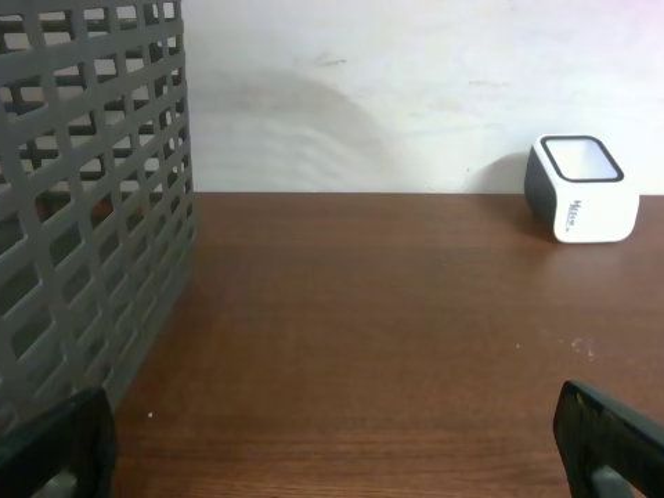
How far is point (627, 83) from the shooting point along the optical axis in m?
0.54

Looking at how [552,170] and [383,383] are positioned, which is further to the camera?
[552,170]

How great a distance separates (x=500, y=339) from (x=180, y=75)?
0.33 m

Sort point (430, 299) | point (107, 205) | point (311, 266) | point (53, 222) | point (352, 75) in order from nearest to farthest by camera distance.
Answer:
point (53, 222) < point (107, 205) < point (430, 299) < point (311, 266) < point (352, 75)

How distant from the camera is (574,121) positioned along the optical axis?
0.56 meters

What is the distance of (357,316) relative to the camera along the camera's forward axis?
1.279ft

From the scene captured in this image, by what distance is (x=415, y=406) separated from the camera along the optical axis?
0.997ft

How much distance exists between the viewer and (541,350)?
1.136 ft

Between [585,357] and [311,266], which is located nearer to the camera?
[585,357]

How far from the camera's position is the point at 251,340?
366 millimetres

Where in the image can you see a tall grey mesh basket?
[18,237]

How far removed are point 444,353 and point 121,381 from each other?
0.23 metres

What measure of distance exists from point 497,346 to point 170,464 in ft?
0.81

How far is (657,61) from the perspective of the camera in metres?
0.52

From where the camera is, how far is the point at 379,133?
23.29 inches

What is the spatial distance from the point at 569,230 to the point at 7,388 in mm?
495

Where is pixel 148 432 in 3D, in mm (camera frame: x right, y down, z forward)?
(-119, 119, 290)

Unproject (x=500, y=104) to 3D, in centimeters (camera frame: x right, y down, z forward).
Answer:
(21.2, -18.2, 56.2)
